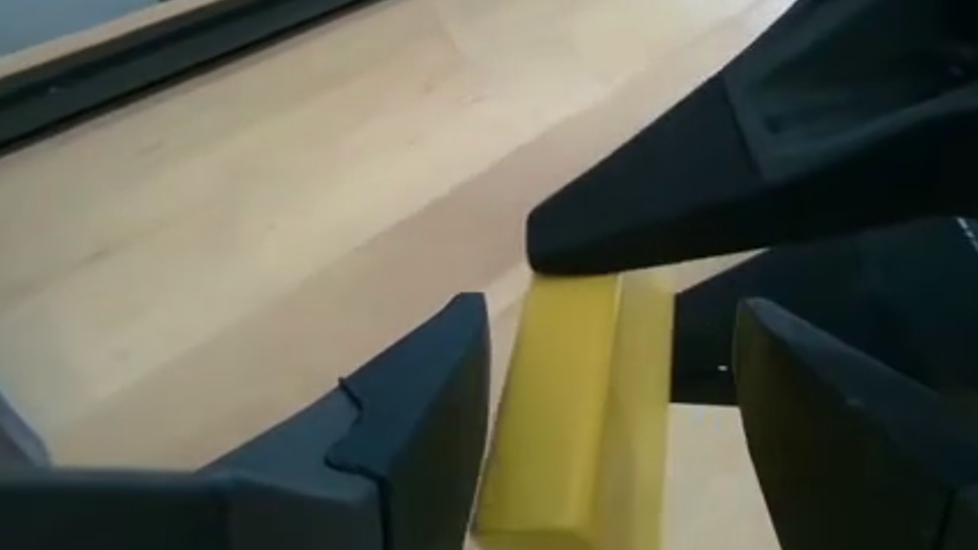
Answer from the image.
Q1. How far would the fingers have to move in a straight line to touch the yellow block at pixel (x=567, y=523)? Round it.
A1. About 3 centimetres

